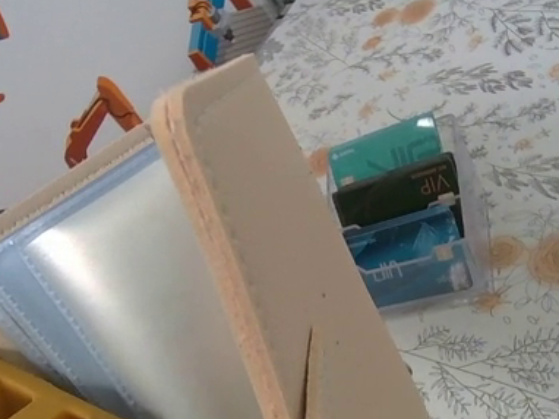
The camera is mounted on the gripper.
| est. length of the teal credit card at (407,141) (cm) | 8.5 |
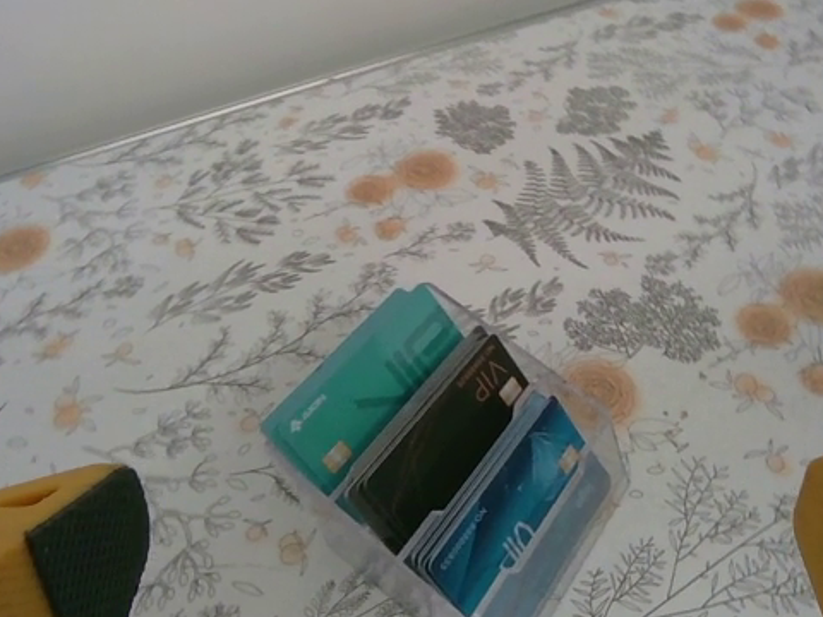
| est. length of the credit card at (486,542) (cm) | 8.7 |
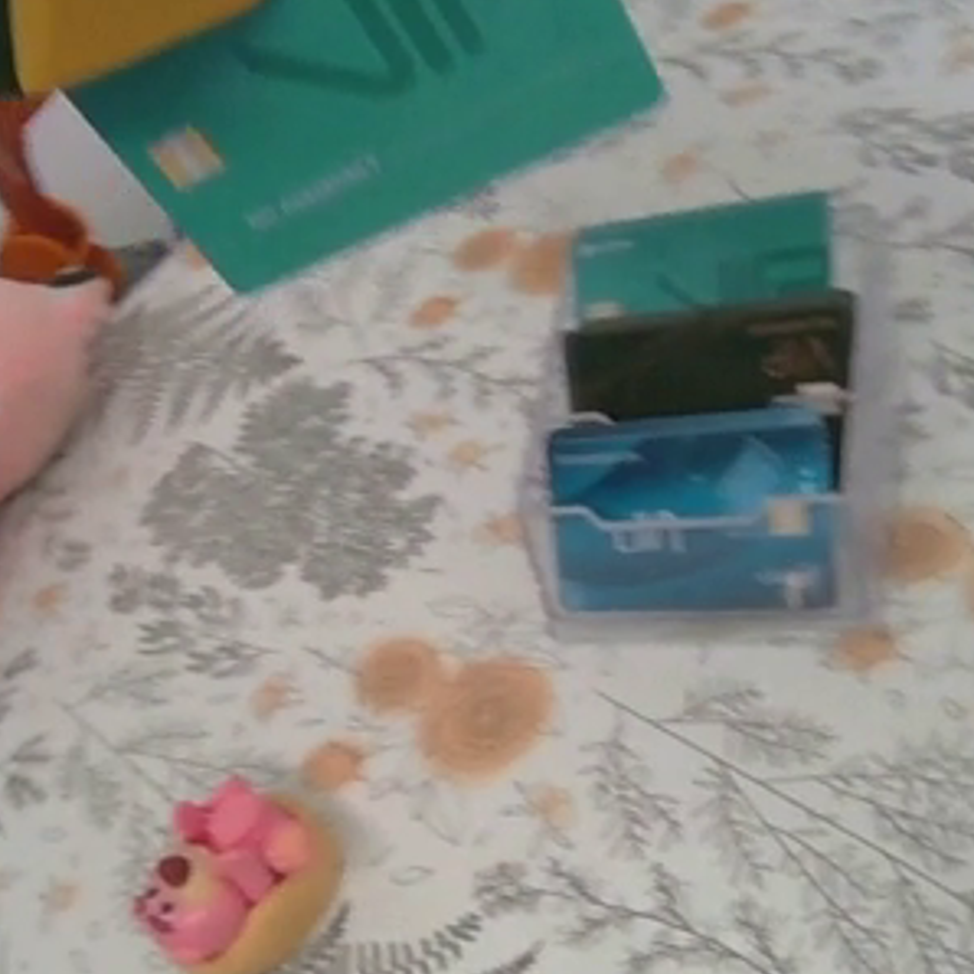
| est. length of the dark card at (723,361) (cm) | 8.9 |
